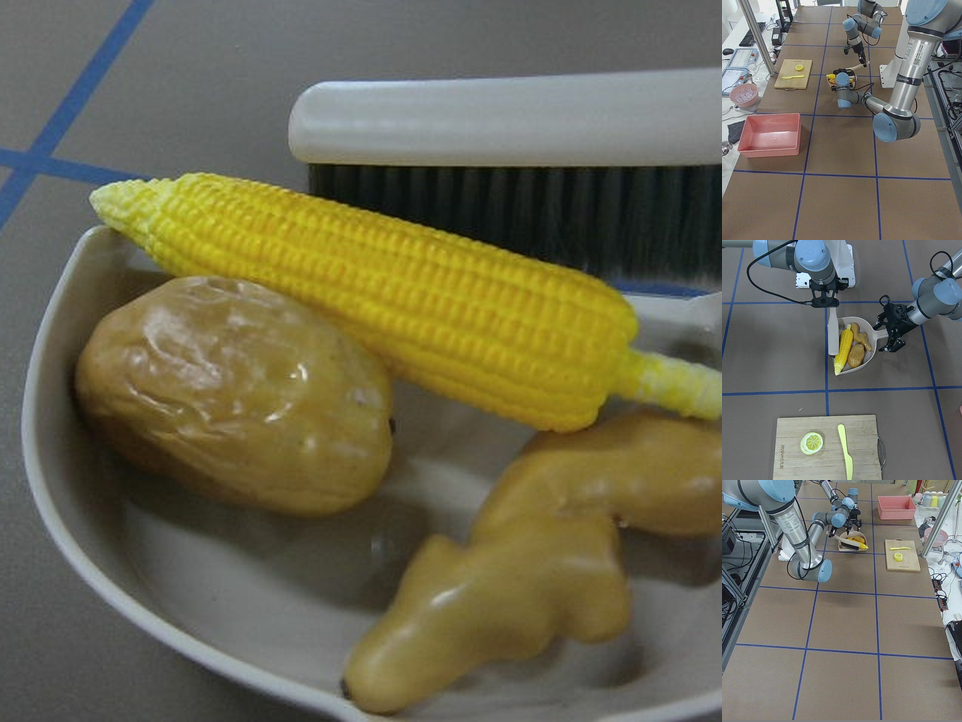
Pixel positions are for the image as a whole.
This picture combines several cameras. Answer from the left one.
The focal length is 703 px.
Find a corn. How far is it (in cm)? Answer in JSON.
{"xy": [390, 292], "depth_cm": 18.9}
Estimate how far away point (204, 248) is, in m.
0.20
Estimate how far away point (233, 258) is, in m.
0.20
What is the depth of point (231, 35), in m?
0.35
